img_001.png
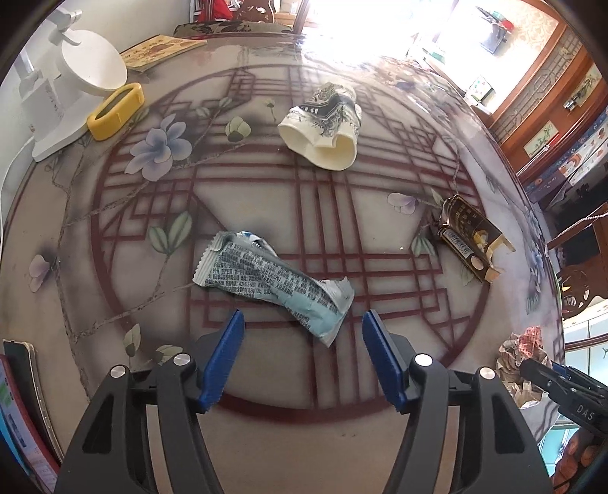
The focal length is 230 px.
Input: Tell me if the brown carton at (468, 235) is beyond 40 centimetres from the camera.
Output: Nope
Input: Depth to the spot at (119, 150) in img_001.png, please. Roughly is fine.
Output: 17 centimetres
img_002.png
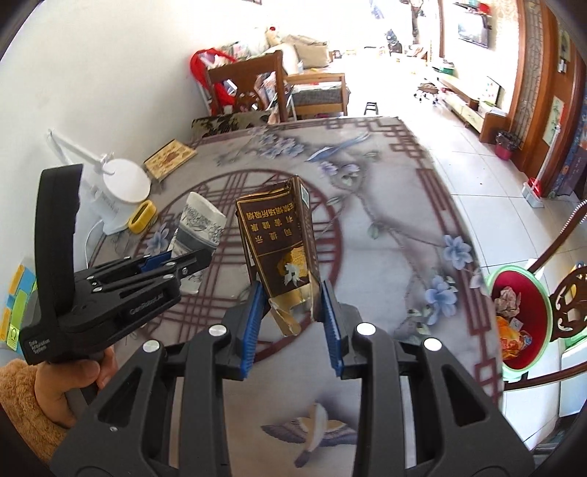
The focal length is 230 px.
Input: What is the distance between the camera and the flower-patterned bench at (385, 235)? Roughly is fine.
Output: 34 centimetres
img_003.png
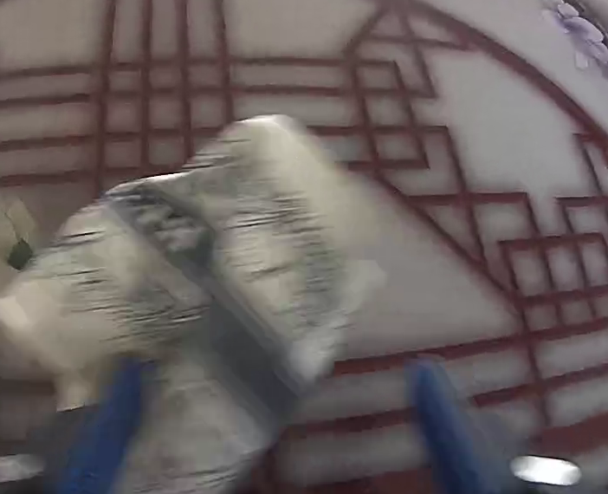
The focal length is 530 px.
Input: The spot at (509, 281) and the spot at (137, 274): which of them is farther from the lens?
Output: The spot at (509, 281)
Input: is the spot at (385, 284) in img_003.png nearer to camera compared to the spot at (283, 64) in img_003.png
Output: Yep
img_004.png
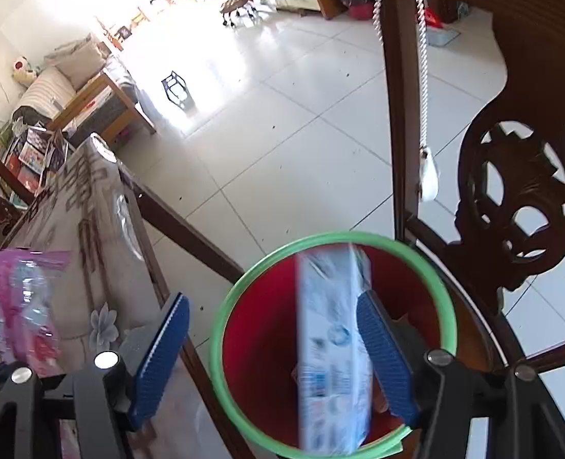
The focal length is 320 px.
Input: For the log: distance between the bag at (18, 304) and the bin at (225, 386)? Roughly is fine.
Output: 22 centimetres
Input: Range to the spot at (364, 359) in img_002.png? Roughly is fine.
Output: 7 centimetres
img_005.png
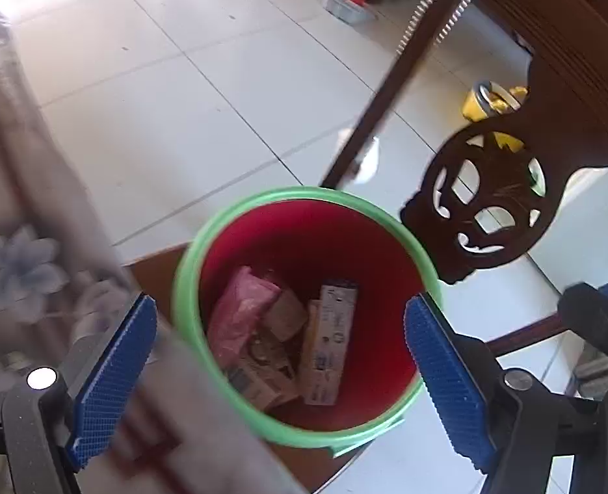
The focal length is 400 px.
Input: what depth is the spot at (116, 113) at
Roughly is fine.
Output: 114 centimetres
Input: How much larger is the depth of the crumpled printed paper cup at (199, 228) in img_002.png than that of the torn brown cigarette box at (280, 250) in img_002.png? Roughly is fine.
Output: 7 centimetres
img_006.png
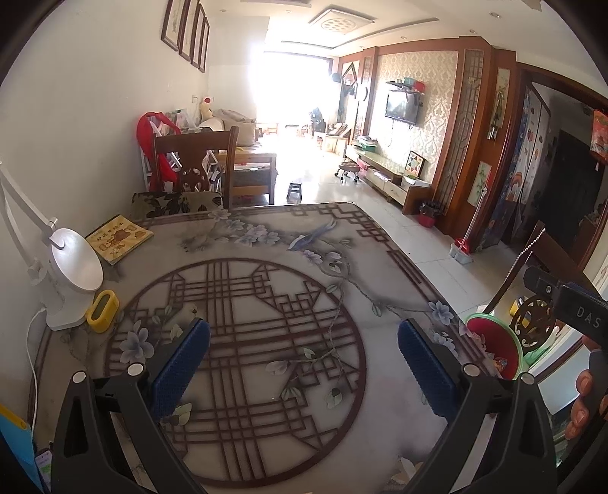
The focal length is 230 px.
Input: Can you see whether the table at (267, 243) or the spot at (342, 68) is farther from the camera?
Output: The spot at (342, 68)
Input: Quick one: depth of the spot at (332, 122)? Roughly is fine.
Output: 463 centimetres
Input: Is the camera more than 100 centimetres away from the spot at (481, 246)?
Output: Yep
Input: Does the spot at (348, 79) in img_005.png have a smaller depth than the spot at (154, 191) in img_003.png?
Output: Nope
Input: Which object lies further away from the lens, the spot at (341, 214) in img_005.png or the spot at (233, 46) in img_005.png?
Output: The spot at (233, 46) in img_005.png
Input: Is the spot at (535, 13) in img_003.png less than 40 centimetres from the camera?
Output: Yep
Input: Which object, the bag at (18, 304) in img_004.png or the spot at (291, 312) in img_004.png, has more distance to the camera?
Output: The spot at (291, 312) in img_004.png
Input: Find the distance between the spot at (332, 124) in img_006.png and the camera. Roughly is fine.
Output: 453 centimetres
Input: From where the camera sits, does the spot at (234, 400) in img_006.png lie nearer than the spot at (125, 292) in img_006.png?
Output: Yep
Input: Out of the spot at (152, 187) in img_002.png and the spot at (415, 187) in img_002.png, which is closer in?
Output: The spot at (415, 187) in img_002.png
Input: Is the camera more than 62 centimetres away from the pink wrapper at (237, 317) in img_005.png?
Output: Nope
